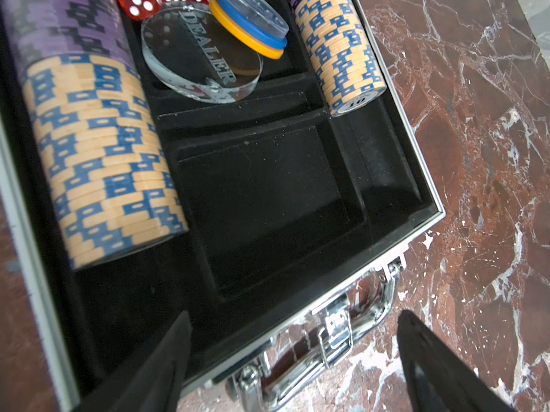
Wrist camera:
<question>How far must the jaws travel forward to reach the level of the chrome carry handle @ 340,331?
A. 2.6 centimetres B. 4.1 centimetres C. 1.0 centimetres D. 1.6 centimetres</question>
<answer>A</answer>
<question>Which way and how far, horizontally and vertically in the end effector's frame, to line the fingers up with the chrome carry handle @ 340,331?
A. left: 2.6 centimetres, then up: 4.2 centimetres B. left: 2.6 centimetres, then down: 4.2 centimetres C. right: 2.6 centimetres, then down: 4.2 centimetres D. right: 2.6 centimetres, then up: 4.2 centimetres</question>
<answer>C</answer>
